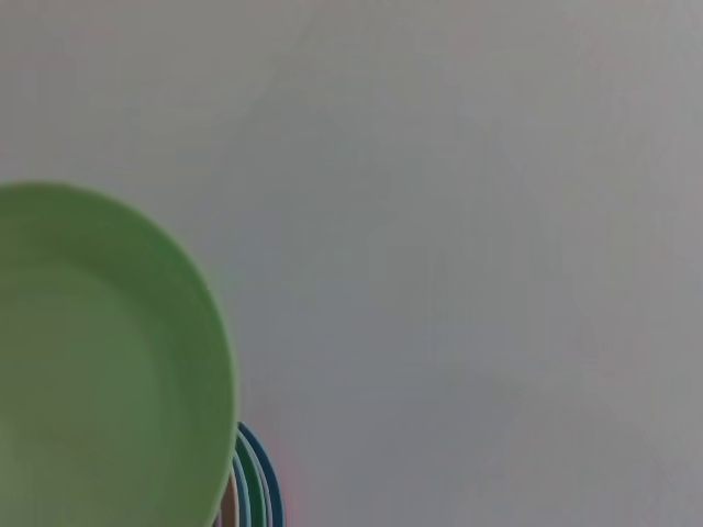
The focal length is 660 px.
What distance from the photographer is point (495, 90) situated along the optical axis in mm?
529

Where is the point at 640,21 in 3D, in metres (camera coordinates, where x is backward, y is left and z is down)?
(-0.529, -0.222, -0.192)

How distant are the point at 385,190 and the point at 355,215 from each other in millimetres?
31

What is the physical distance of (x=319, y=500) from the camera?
0.469m

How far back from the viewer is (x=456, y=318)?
488 mm

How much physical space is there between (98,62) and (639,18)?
1.460 ft

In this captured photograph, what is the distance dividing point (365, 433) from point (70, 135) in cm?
34.1

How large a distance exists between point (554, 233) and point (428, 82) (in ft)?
0.517

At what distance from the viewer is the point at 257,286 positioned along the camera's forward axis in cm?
50.9

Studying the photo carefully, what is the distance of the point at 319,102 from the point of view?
0.543 m

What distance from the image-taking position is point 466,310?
0.488 m

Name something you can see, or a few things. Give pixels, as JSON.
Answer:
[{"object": "plate", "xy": [103, 362]}]

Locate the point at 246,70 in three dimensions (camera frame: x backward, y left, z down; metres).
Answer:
(-0.557, 0.094, -0.162)

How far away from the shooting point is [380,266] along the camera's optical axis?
503 millimetres

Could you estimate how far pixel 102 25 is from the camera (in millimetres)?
580
